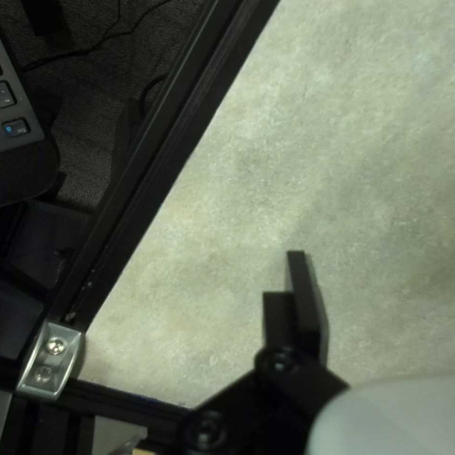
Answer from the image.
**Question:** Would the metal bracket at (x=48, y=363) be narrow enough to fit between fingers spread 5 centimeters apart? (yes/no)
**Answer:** yes

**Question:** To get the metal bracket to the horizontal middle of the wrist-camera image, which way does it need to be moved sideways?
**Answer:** right

